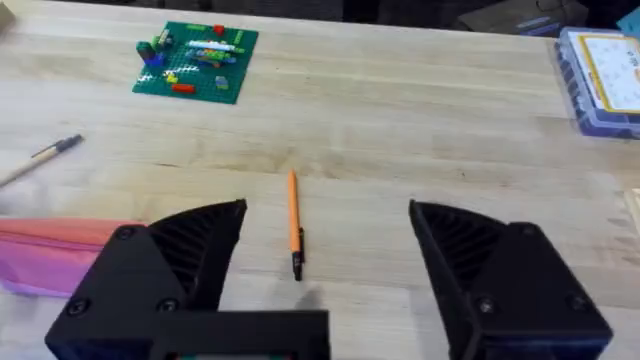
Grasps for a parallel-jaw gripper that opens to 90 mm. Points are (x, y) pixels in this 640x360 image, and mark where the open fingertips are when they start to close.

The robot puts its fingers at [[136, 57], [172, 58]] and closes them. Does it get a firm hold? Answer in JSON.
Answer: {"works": true}

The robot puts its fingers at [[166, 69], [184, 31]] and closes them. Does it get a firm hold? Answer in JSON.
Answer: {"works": false, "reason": "misses"}

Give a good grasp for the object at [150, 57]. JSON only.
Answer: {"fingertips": [[146, 67], [173, 32]]}

